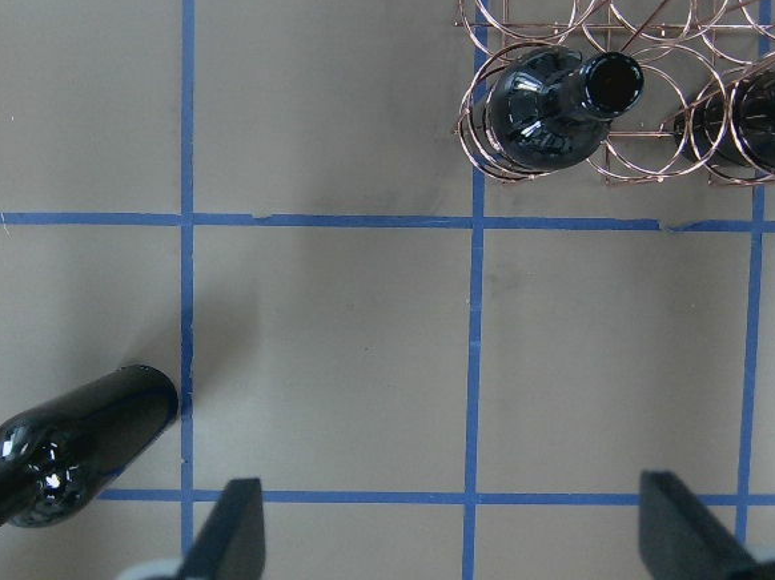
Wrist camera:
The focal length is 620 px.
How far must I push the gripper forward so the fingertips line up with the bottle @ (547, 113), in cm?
18.7
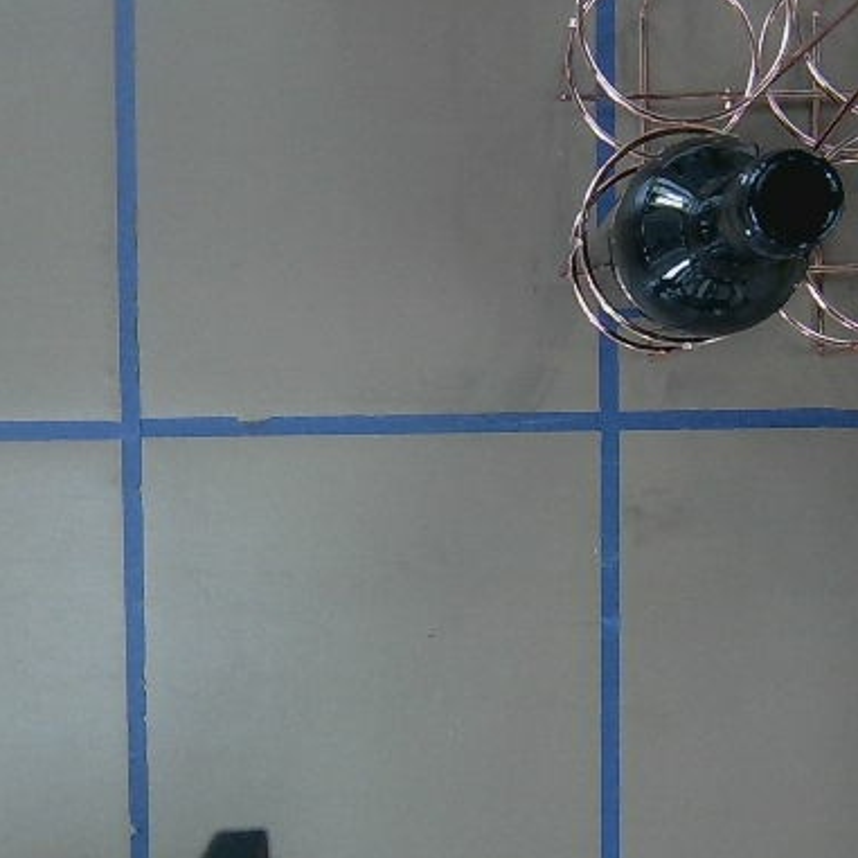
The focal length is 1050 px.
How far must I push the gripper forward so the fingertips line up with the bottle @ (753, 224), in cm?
13.3
